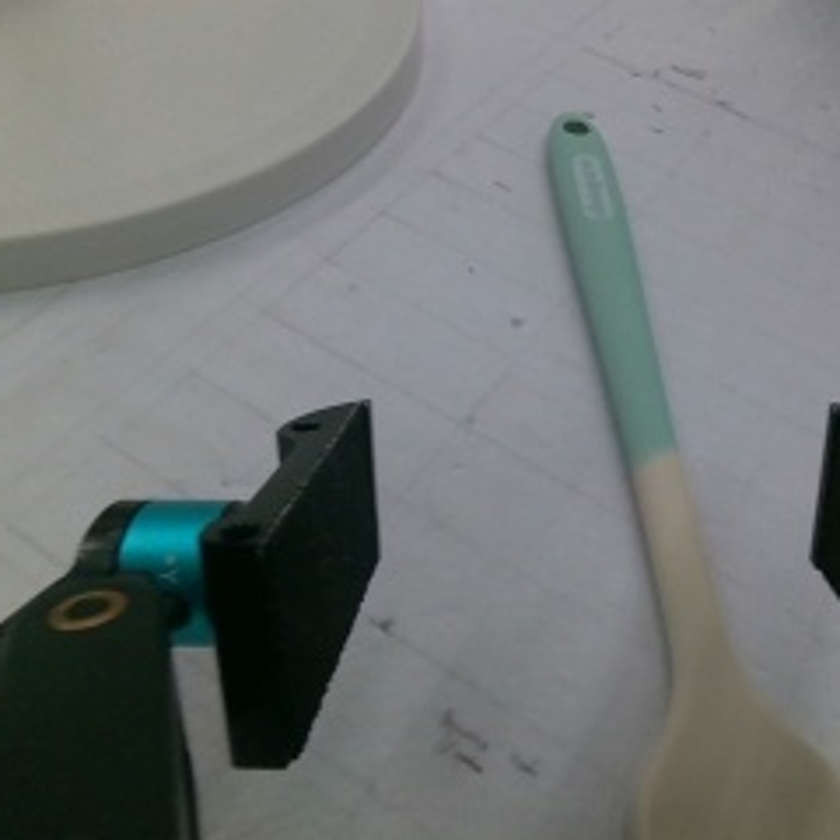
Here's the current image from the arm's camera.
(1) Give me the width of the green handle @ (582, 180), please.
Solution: 1.2 centimetres.
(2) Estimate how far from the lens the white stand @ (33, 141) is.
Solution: 15.8 centimetres.
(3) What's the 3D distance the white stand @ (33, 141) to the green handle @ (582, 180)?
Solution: 11.9 centimetres.
